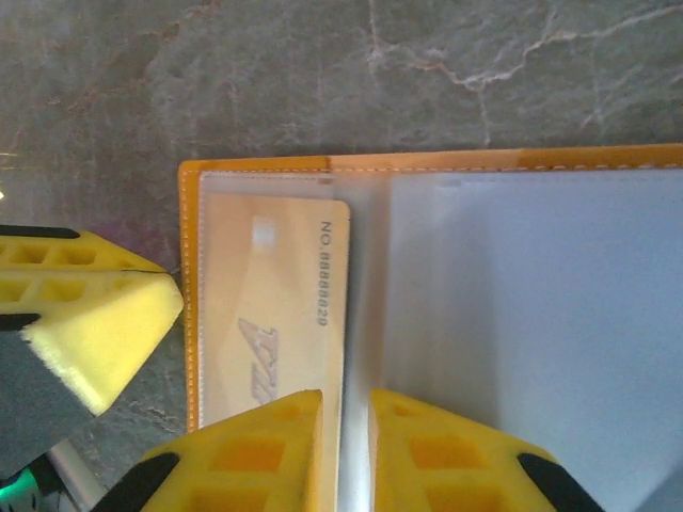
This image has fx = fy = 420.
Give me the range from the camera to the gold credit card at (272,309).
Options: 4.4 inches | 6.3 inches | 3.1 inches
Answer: 4.4 inches
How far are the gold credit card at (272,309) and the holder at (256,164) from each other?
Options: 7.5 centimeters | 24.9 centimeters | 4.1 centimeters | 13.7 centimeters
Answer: 4.1 centimeters
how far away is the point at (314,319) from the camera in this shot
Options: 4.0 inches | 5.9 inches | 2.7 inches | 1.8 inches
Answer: 4.0 inches
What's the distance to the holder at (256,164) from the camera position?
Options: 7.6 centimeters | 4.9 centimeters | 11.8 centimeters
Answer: 11.8 centimeters
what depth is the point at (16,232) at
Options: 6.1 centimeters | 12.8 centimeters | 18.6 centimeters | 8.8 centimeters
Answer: 12.8 centimeters
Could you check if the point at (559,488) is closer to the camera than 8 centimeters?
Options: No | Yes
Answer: Yes
